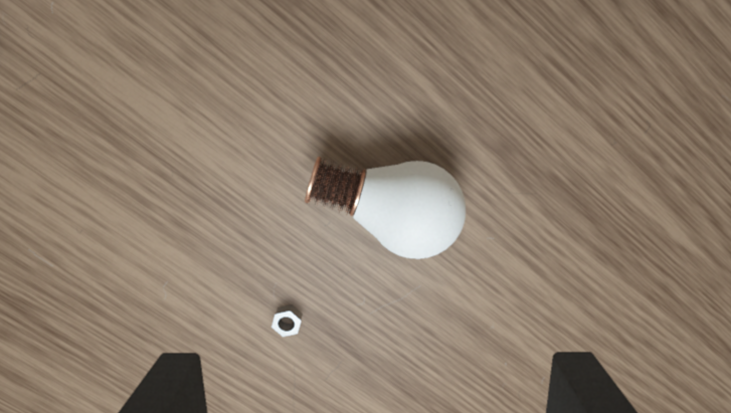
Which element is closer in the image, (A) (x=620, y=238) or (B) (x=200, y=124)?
(B) (x=200, y=124)

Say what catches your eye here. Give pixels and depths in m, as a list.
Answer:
- bulb (396, 204): 0.214 m
- nut (285, 327): 0.285 m

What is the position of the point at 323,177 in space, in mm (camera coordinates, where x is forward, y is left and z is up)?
(224, 21, 15)

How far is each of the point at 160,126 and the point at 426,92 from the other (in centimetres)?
14.7

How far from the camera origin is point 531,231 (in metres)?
0.268

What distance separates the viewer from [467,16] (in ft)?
0.753

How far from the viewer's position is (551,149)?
0.252 metres

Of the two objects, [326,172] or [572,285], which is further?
[572,285]

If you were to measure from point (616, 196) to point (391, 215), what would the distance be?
14.1 cm

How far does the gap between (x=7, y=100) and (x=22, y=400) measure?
0.202 metres

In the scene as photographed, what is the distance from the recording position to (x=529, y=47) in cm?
23.4

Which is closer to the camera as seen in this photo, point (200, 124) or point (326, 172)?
point (326, 172)

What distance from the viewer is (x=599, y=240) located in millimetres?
269

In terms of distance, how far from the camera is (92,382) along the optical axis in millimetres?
304

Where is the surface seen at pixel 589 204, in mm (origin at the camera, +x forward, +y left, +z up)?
(262, -131, 1)

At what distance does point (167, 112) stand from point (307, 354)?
17.1 cm

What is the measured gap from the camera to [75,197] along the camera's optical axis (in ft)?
0.862

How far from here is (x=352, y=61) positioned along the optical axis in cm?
23.7
